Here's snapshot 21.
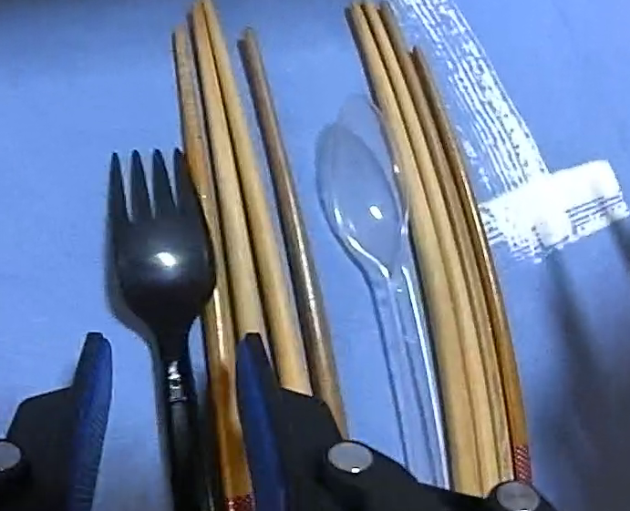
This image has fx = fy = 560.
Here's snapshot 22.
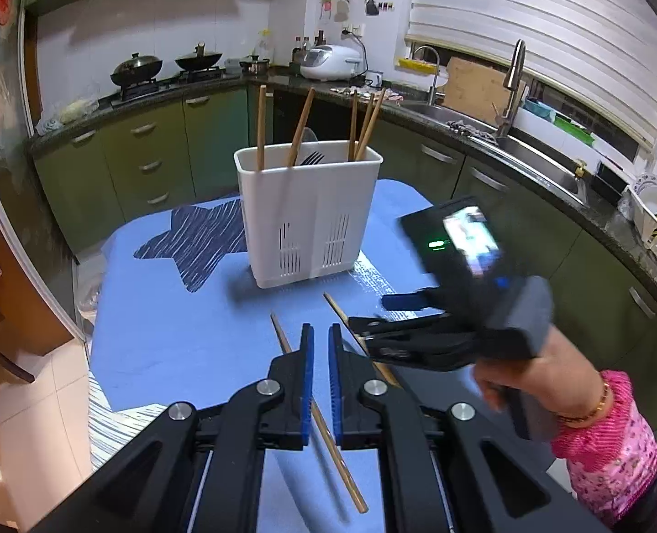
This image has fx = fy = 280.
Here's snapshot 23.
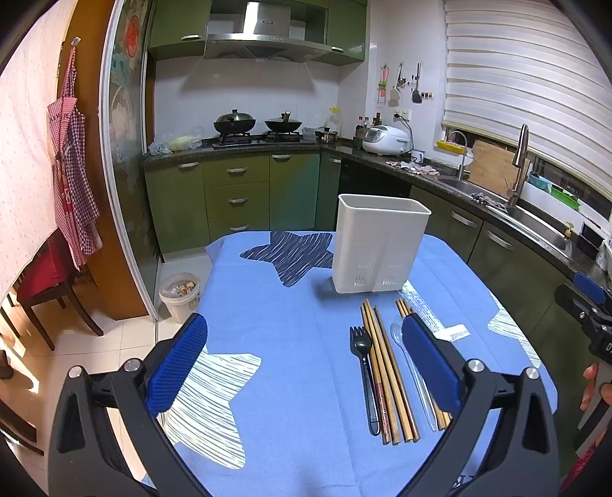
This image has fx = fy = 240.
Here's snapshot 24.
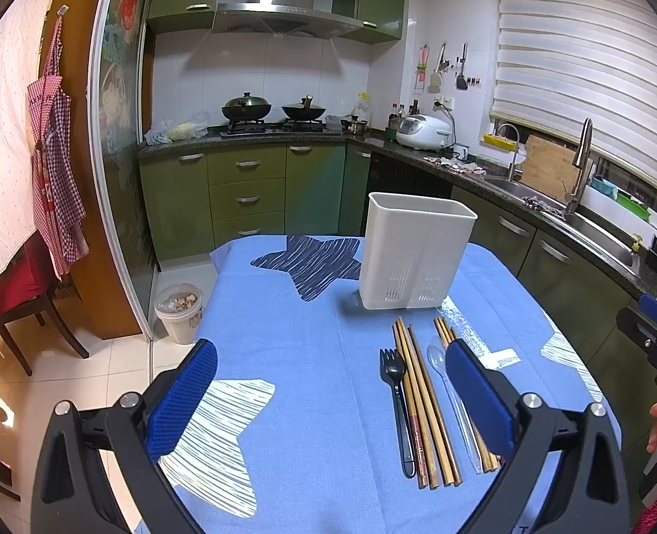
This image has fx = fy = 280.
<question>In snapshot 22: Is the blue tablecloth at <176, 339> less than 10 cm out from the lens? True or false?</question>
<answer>False</answer>
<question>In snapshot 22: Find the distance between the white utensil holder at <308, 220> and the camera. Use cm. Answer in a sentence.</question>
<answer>Measured from the camera, the white utensil holder at <308, 220> is 28.6 cm away.</answer>
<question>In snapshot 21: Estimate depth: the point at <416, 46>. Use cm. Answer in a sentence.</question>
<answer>The image puts the point at <416, 46> at a depth of 20.2 cm.</answer>
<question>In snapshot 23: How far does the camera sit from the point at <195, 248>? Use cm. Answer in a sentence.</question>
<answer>Along the camera's viewing axis, the point at <195, 248> is 167.0 cm out.</answer>
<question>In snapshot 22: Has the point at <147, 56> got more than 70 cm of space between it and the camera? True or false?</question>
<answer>True</answer>
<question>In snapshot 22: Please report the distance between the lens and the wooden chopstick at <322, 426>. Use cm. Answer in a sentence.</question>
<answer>The estimated depth of the wooden chopstick at <322, 426> from the camera is 22.6 cm.</answer>
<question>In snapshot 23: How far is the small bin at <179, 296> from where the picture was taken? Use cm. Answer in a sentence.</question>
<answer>The depth of the small bin at <179, 296> is 111.3 cm.</answer>
